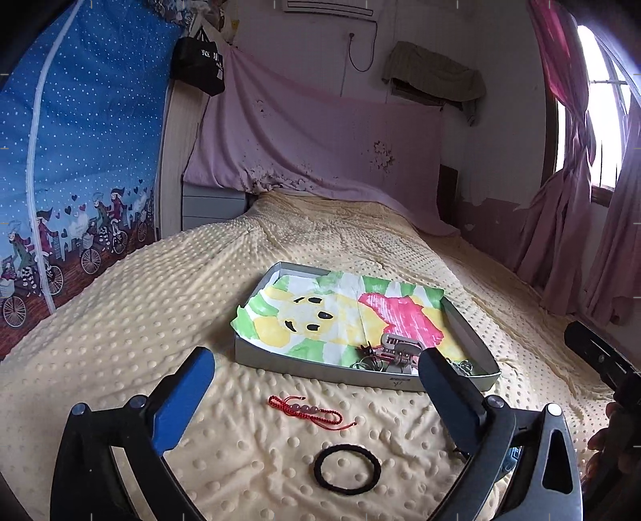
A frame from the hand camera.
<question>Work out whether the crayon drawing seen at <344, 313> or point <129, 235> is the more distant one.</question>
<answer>point <129, 235></answer>
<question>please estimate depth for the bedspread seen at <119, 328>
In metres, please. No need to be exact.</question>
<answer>0.23 metres</answer>
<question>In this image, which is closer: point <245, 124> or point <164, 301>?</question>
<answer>point <164, 301></answer>
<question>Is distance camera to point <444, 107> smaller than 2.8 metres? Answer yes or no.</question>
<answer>yes</answer>
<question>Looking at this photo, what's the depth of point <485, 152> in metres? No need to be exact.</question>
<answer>1.26 metres</answer>
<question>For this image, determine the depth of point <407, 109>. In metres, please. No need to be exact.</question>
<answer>1.43 metres</answer>
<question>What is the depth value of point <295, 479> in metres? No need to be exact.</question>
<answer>0.15 metres</answer>
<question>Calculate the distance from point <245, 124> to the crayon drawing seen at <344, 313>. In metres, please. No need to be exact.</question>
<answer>1.50 metres</answer>
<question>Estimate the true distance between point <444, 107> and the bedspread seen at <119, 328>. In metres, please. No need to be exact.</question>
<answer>2.21 metres</answer>
